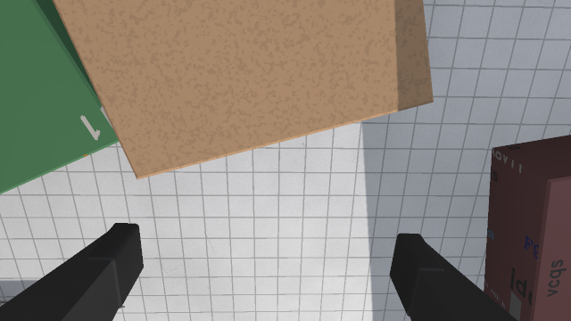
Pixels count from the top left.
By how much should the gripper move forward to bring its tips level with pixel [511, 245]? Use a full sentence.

To be level with pixel [511, 245], the gripper must still advance 3.3 centimetres.

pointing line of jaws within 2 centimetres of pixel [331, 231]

No.

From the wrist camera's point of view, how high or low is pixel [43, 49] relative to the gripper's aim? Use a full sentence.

The up/down offset of pixel [43, 49] from the tool axis, in the gripper frame, is 5.5 centimetres up.

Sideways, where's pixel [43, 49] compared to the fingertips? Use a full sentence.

For the fingers to line up with pixel [43, 49], the hand should shift 6.6 centimetres left.

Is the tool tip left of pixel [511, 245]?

Yes.

